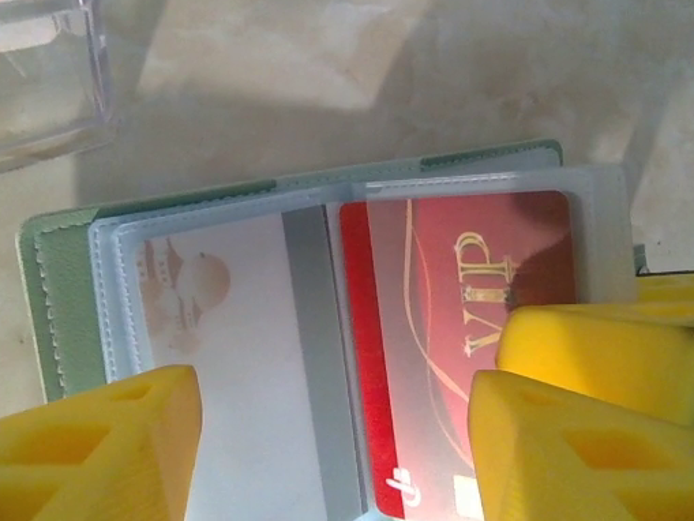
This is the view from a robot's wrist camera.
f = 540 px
**Question:** Sweeping across the image from its right edge, which of the pale card at (210, 319) or the red credit card at (449, 319) would the gripper draw level with first?
**Answer:** The red credit card.

**Question:** Would a leftward swipe starting at the red credit card at (449, 319), as seen by the camera, head toward the pale card at (210, 319)?
**Answer:** Yes.

